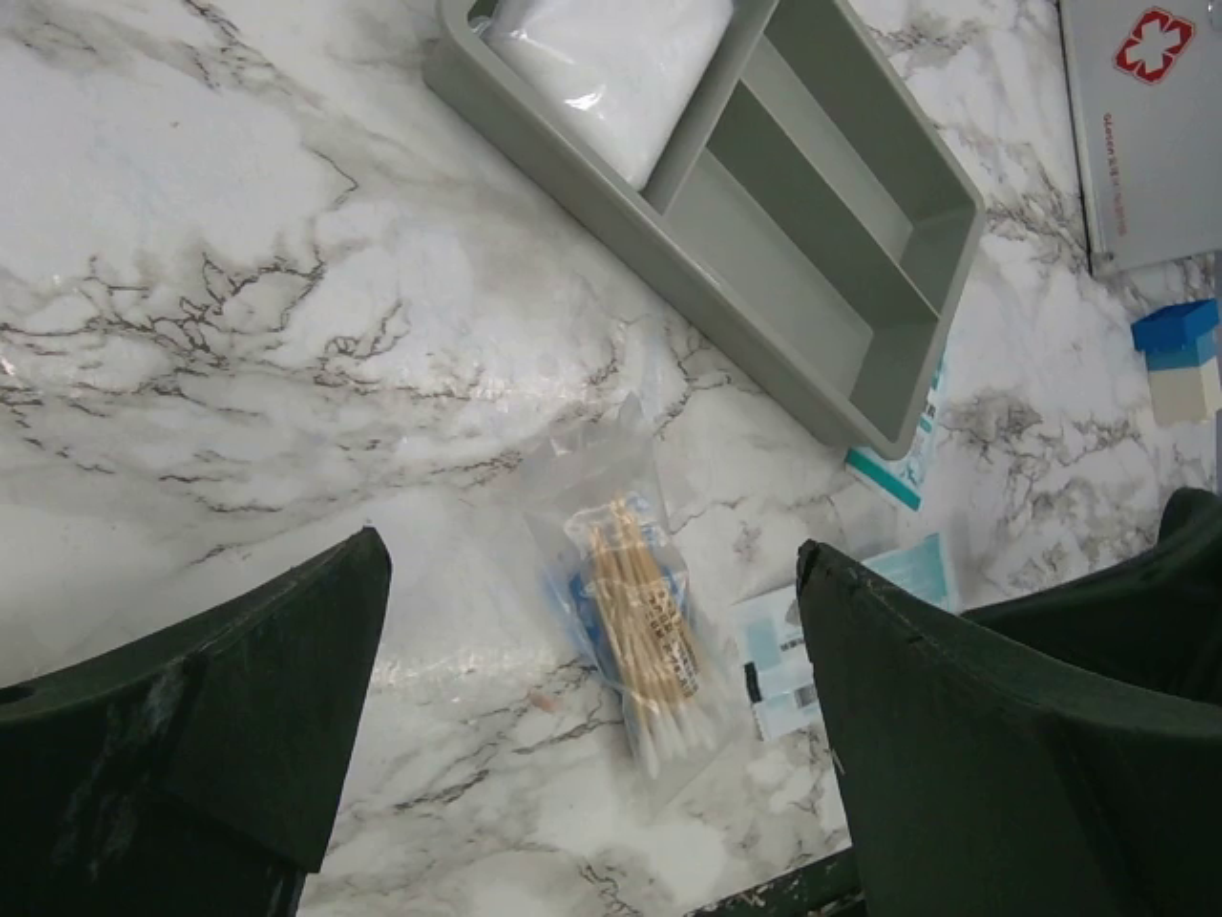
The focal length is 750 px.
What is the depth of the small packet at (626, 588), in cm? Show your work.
True span: about 12.9 cm
Edge pixels: (572, 431), (691, 776)
Apparent span = sqrt((691 - 572)^2 + (776 - 431)^2) = 365 px
Distance = focal length * true span / apparent span = 750 * 12.9 / 365 = 26.5 cm
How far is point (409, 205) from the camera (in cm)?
22.6
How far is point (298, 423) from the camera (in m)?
0.207
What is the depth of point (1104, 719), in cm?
6.2
